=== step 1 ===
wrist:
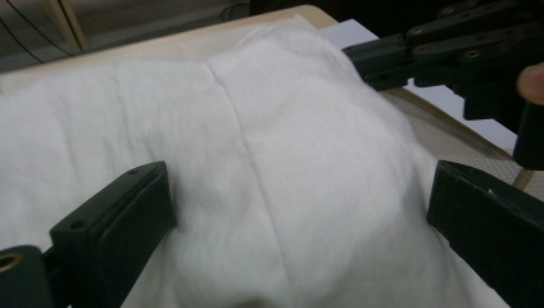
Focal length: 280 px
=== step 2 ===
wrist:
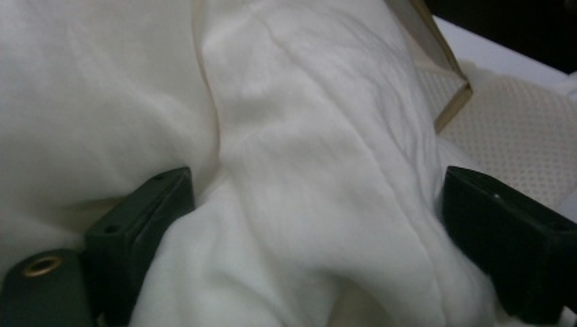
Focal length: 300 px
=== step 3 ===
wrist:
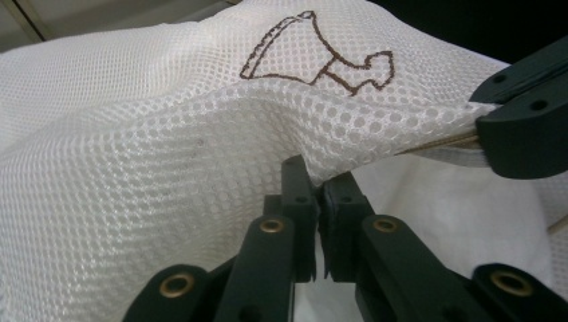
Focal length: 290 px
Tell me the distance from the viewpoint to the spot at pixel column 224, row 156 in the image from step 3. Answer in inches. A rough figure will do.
4 inches from the camera.

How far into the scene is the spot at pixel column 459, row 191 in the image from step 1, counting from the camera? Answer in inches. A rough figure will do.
About 3 inches.

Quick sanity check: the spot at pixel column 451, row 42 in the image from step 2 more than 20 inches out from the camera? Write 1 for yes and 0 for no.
0

